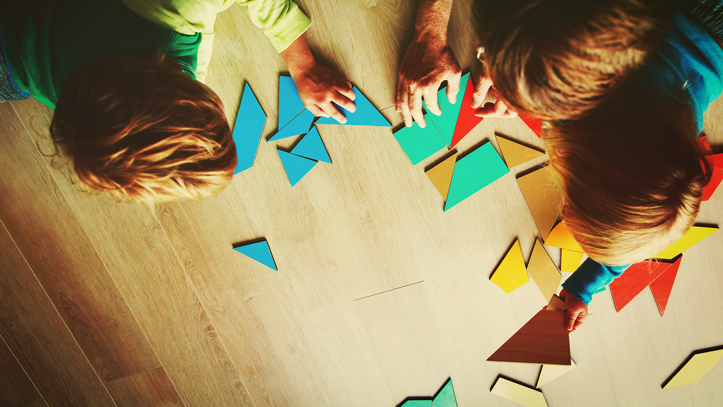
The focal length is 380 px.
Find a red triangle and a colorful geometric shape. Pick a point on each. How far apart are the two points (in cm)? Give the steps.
Red triangle: at (466, 115), depth ≈ 54.0 cm
Colorful geometric shape: at (474, 173), depth ≈ 55.9 cm
Offset across the image ≈ 8.2 cm
Depth offset = 55.9 - 54.0 = 1.9 cm
Straight-line distance = √(offset across the image² + depth offset²) = √(8.2² + 1.9²) = 8.4 cm
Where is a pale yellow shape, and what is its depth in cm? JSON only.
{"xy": [542, 197], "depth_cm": 56.0}
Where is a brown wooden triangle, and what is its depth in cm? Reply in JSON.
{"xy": [538, 341], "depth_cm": 55.6}
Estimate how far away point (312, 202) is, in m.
0.577
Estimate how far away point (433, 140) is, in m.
0.551
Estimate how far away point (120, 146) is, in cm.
35.6
